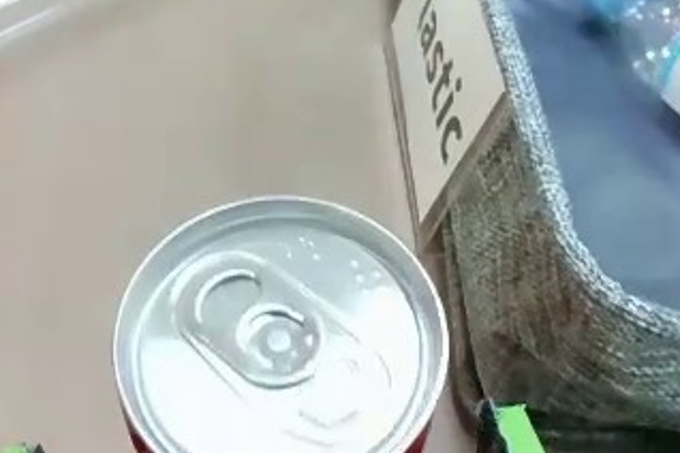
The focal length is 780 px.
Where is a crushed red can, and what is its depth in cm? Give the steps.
Pixel: (281, 347)
Edges: (115, 348), (429, 423)
Size in pixels = sqrt((429 - 115)^2 + (423 - 348)^2) = 323 px
Physical size: about 4.9 cm
Distance from the camera = focal length * physical size / size in pixels = 780 * 4.9 / 323 = 11.8 cm
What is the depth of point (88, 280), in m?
0.268
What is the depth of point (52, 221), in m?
0.285
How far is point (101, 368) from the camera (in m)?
0.247
